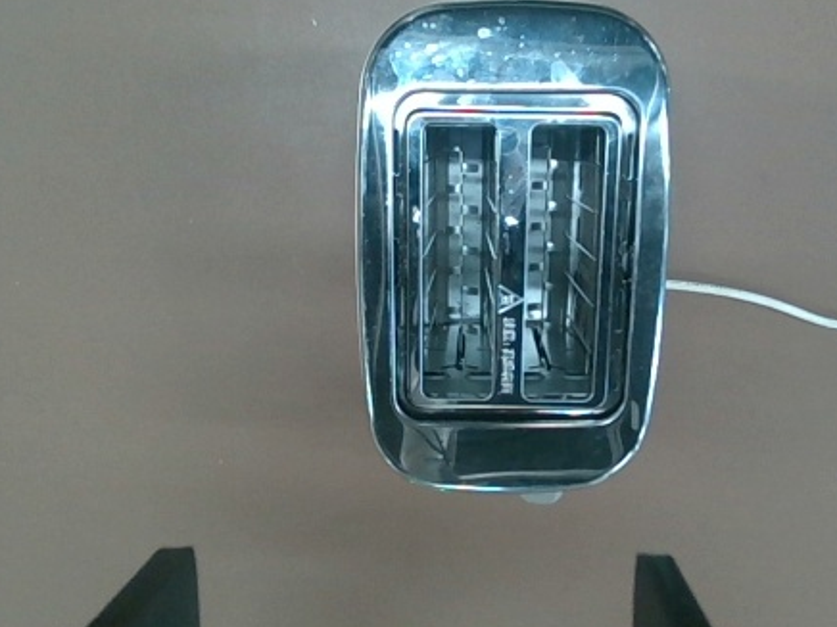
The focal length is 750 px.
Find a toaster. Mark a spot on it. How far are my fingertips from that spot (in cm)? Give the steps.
Where the fingertips would meet: pixel (422, 570), depth ~ 16.4 cm
Toaster: pixel (511, 288), depth ~ 37.2 cm
Forward = object depth - fingertip depth = 37.2 - 16.4 = 20.8 cm
Right of the fingertips ~ 3.1 cm
Down from the fingertips ~ -6.6 cm
Straight-line distance = sqrt(forward**2 + right**2 + down**2) = sqrt(20.8**2 + 3.1**2 + (-6.6)**2) = 22.0 cm
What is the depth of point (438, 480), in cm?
38.9
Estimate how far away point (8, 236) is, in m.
0.544
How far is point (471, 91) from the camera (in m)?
0.349
